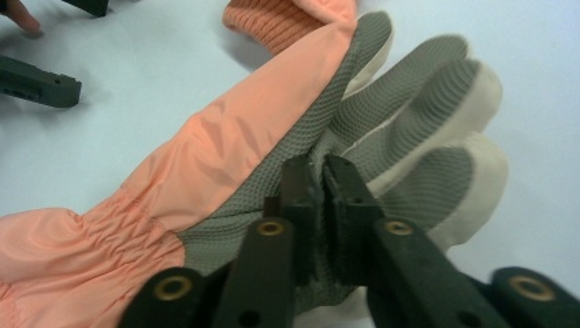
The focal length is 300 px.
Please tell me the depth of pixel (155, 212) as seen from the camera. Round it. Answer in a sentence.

The depth is 13 cm.

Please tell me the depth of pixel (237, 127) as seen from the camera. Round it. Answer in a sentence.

The depth is 13 cm.

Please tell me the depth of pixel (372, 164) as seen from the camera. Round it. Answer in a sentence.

The depth is 11 cm.

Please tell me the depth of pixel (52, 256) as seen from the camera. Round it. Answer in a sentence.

The depth is 12 cm.

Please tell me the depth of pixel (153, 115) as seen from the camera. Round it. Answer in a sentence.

The depth is 18 cm.

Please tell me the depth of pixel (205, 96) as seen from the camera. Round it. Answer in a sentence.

The depth is 19 cm.

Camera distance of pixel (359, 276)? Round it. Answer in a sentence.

It's 8 cm away.

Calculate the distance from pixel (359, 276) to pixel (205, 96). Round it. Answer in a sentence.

They're about 15 cm apart.

